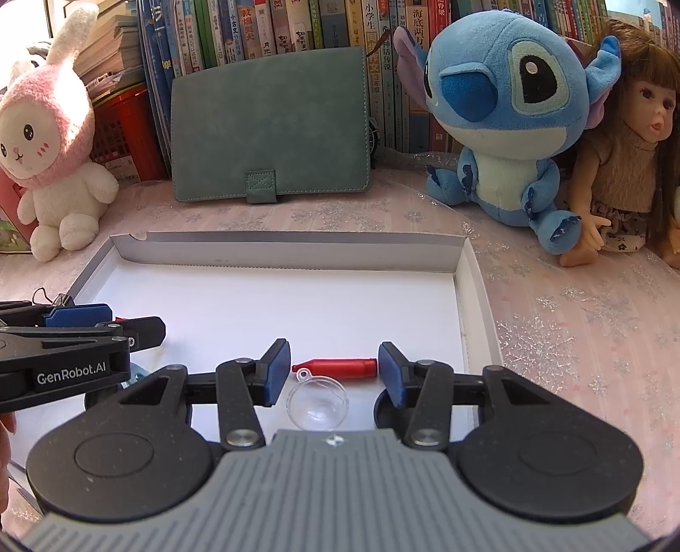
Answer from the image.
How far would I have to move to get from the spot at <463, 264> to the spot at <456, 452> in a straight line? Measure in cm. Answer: Around 16.0 centimeters
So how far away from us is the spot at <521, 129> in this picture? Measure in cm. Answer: Around 17.4 centimeters
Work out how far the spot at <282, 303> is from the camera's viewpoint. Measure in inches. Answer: Around 8.2 inches
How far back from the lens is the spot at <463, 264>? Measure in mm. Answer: Around 196 millimeters
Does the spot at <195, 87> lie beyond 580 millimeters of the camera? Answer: No
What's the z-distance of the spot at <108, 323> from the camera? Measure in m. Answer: Around 0.135 meters
